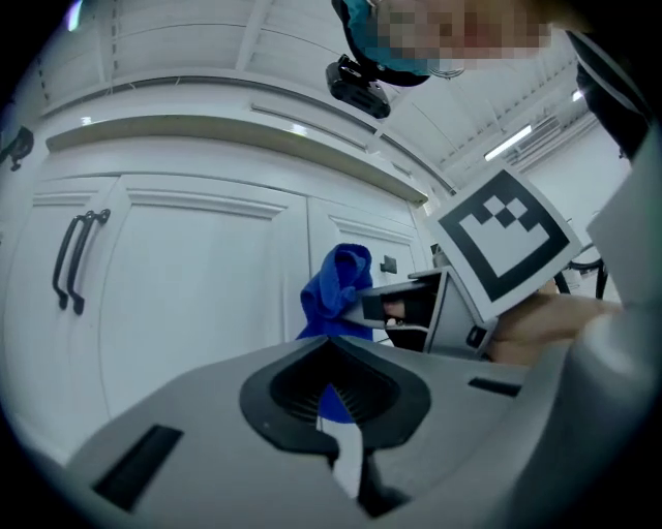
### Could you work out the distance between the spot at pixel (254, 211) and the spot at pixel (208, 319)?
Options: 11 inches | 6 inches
6 inches

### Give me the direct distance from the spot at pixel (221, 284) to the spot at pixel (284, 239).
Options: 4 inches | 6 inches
4 inches

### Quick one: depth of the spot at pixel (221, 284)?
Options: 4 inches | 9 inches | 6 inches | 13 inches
6 inches

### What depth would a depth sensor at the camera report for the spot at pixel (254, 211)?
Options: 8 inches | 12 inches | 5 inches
8 inches

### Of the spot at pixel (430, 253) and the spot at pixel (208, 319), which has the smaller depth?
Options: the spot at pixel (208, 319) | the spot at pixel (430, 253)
the spot at pixel (208, 319)

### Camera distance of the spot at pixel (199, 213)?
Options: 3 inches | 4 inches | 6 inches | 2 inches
6 inches

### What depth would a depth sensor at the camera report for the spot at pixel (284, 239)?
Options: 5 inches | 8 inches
8 inches

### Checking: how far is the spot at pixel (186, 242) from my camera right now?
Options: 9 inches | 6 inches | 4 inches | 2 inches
6 inches

